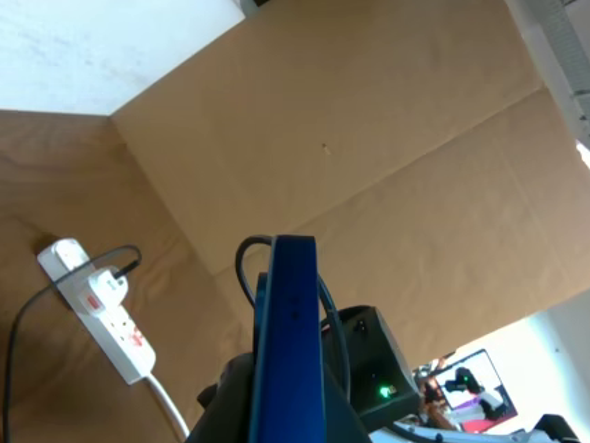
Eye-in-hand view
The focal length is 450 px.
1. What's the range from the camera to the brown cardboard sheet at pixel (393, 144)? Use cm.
About 89.0 centimetres.
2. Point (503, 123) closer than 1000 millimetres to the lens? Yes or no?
yes
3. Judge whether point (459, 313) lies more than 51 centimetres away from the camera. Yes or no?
yes
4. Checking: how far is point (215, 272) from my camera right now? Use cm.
Close to 100.3 centimetres.
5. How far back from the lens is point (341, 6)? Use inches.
33.1 inches from the camera.
